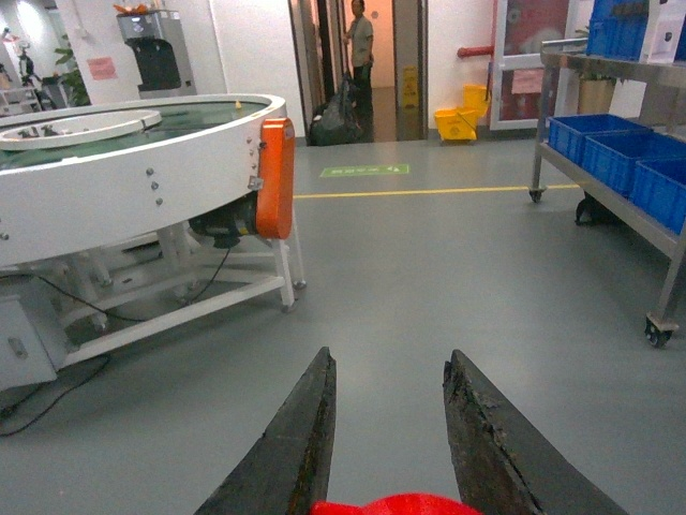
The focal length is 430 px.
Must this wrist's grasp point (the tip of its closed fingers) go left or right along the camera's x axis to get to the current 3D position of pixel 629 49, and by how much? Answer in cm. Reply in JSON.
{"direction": "right", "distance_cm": 123.9}

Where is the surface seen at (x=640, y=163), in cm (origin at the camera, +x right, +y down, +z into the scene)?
(114.1, -41.6, 167.0)

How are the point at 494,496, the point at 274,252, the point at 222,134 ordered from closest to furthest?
the point at 494,496
the point at 222,134
the point at 274,252

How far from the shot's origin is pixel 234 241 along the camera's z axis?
168.3 centimetres

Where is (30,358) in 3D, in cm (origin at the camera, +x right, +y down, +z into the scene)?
(-100.4, 28.2, 134.6)

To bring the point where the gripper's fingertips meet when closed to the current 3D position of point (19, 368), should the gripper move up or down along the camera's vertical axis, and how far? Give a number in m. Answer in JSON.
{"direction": "down", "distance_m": 0.290}

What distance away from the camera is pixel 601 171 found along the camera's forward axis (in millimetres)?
1971

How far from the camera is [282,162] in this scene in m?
1.547

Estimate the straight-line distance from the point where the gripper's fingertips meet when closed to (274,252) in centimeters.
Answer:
173.0

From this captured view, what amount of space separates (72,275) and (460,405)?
1.974 m

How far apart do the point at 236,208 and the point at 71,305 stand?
0.774 metres

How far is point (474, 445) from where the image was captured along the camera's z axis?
2.95 inches

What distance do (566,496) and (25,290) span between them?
5.271 ft

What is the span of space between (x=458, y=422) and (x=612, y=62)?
2.241 metres

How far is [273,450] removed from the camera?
0.069 metres

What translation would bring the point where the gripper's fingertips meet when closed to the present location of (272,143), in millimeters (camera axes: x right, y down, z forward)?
(-284, -473, 1429)

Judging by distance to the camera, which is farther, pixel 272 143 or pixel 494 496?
pixel 272 143

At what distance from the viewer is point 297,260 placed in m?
2.055

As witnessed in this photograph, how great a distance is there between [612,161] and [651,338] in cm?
78.9

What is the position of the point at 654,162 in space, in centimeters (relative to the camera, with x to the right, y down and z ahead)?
(123.6, -43.5, 172.7)

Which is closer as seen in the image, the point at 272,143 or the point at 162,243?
the point at 272,143

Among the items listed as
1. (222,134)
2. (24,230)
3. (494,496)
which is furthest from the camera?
(222,134)

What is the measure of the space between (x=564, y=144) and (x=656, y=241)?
103.1 centimetres

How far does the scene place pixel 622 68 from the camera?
1.741 m

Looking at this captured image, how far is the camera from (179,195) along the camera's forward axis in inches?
51.27

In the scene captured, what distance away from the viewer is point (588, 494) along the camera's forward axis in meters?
0.062

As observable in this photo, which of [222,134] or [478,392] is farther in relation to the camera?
[222,134]
